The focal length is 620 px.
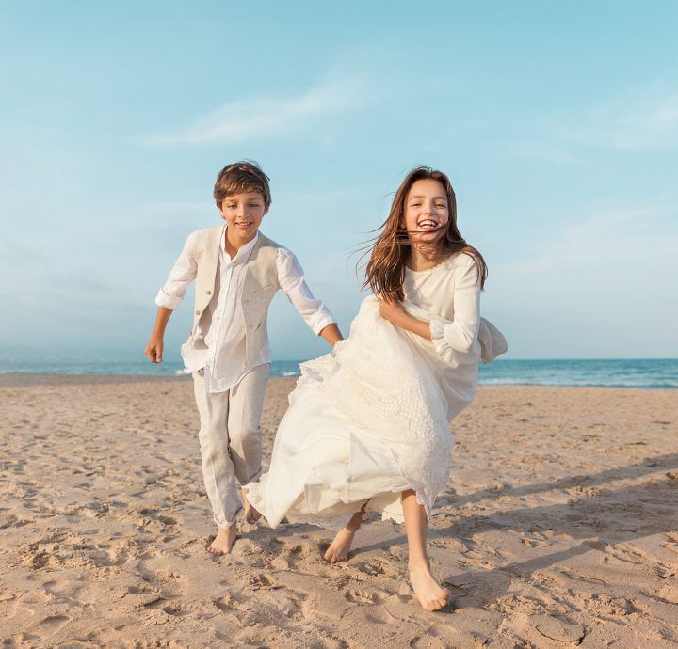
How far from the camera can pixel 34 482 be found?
505 cm

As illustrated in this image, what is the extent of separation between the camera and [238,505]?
3.65 metres

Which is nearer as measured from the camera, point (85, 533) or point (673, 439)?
point (85, 533)

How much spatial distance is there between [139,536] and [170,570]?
2.14ft

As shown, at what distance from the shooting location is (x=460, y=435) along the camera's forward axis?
27.6 ft

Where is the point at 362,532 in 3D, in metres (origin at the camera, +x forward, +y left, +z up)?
(3.79, -0.14, -1.27)

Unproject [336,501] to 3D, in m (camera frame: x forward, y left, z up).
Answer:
(2.75, 0.01, -0.79)

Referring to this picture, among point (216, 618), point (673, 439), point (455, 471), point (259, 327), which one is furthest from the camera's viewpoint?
point (673, 439)

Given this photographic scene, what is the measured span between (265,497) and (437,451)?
34.5 inches

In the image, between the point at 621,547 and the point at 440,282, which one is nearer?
the point at 440,282

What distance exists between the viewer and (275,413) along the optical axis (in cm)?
1138

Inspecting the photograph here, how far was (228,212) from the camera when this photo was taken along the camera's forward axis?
11.7 ft

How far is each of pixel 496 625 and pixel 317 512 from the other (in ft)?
2.88

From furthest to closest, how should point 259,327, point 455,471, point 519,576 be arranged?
point 455,471
point 259,327
point 519,576

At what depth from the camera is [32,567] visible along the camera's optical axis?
123 inches

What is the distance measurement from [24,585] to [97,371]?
50903 mm

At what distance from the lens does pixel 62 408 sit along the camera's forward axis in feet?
38.8

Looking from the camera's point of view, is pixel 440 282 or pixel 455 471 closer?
pixel 440 282

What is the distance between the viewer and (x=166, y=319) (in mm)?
3869

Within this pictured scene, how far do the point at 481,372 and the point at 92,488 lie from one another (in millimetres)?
49767

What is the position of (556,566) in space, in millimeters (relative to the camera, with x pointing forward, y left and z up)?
(3266, -1146, -1275)

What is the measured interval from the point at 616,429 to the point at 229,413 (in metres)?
7.11

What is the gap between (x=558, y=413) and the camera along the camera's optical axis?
1123cm
